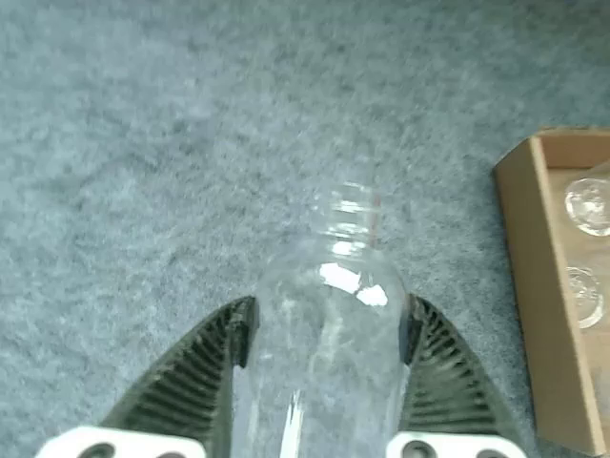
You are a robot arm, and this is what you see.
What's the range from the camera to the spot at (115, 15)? 26.0 cm.
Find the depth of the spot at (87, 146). 23.5 cm.
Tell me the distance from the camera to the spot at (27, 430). 19.7 cm.
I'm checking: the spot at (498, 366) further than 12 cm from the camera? Yes.
